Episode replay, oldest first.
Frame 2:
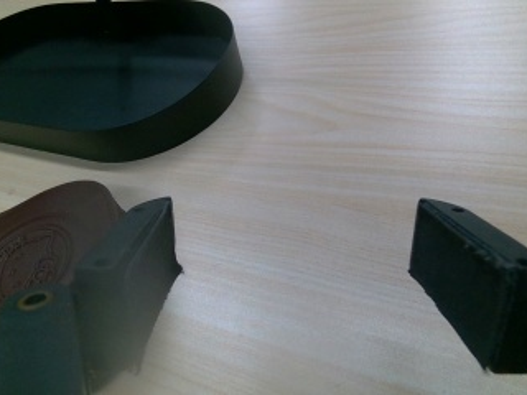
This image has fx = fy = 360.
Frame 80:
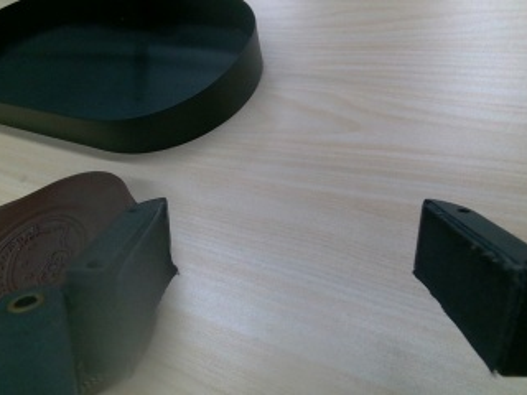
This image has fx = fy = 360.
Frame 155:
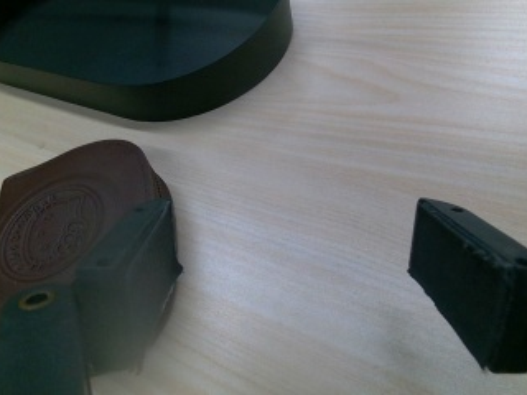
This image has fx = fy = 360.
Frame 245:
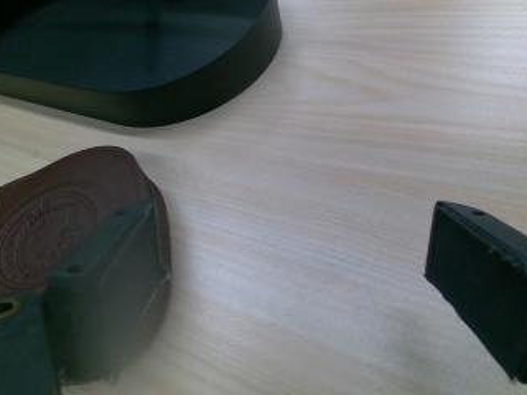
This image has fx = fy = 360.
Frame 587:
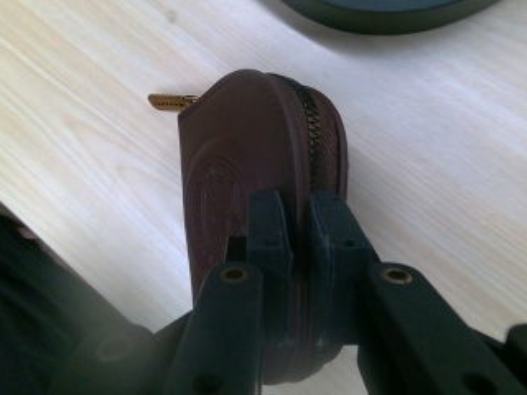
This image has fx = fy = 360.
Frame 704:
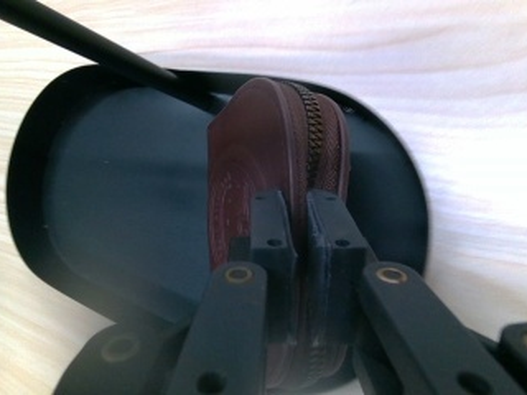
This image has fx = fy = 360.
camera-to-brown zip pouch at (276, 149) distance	0.118 m
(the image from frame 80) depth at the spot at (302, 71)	0.251 m
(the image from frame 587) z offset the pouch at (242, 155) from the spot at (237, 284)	0.061 m
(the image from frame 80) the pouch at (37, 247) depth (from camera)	0.165 m
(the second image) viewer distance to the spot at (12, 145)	0.262 m
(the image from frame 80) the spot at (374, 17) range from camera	0.275 m
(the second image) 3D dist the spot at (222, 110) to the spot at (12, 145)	0.165 m
